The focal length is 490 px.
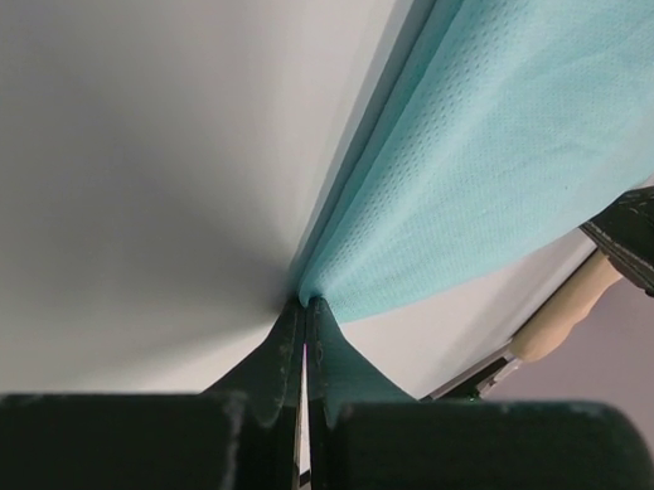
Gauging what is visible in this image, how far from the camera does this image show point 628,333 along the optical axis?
71.1 centimetres

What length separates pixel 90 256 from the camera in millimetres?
82

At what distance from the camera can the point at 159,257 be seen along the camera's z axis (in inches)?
3.71

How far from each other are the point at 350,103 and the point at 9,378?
8.6 cm

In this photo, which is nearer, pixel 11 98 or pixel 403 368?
pixel 11 98

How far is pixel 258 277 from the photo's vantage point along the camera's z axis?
0.12 metres

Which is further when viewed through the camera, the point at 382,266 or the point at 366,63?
the point at 382,266

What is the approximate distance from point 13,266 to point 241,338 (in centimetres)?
7.8

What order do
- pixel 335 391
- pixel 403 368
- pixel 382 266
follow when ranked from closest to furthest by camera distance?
pixel 335 391
pixel 382 266
pixel 403 368

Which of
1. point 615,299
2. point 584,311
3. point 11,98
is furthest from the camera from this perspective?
point 615,299

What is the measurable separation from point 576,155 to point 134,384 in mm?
165

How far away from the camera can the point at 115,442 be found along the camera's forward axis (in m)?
0.03

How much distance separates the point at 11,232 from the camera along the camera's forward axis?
0.227 feet

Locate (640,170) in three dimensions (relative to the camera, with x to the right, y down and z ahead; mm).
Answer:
(148, -35, 235)

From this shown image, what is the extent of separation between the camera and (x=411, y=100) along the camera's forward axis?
11.0 centimetres

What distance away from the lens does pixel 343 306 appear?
0.513 ft

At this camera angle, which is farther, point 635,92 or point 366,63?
point 635,92

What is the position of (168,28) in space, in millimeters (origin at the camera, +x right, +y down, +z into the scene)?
(-21, -28, 63)

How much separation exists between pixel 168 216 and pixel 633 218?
267 mm

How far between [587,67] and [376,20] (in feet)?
0.28

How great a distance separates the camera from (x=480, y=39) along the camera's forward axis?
0.10 meters

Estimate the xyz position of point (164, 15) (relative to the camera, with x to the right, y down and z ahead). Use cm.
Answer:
(-2.1, -2.9, 6.1)
